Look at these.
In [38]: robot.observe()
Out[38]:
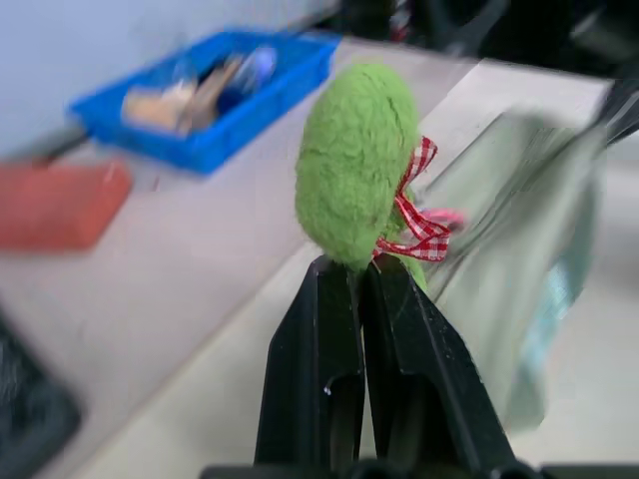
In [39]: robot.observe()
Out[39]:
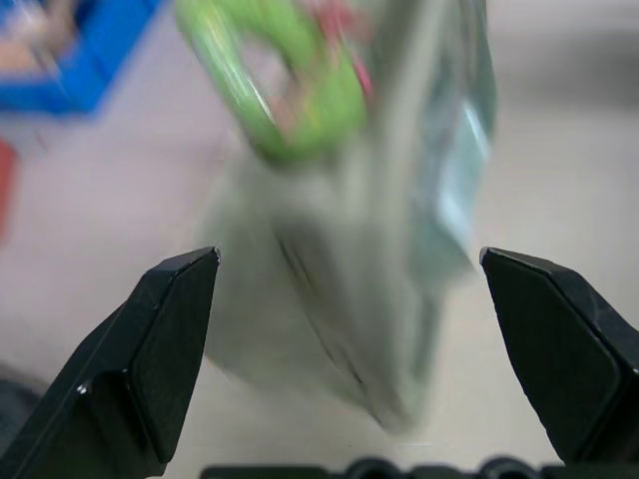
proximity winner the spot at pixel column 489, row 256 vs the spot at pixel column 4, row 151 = The spot at pixel column 489, row 256
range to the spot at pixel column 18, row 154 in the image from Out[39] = 43.0 cm
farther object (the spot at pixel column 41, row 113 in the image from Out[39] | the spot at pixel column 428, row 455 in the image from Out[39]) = The spot at pixel column 41, row 113 in the image from Out[39]
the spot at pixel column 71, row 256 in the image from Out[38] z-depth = 40.4 cm
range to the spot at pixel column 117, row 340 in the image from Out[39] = 6.3 cm
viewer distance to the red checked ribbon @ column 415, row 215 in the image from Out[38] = 11.2 cm
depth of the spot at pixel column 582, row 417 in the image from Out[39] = 6.8 cm
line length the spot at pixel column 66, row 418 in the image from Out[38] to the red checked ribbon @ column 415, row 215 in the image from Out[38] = 27.4 cm
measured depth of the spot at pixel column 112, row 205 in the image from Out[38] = 44.1 cm
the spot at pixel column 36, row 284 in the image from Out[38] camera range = 37.8 cm
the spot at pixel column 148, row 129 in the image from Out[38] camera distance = 46.6 cm
